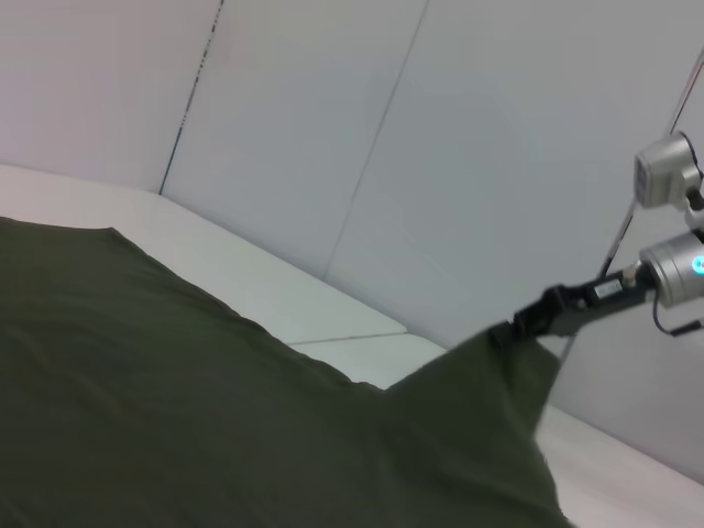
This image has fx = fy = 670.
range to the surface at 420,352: 34 in
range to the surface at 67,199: 37 in
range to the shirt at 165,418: 18 in
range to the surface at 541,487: 21 in
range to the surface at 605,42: 33 in
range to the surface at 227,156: 45 in
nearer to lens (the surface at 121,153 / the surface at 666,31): the surface at 666,31
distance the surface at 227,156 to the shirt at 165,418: 30 in
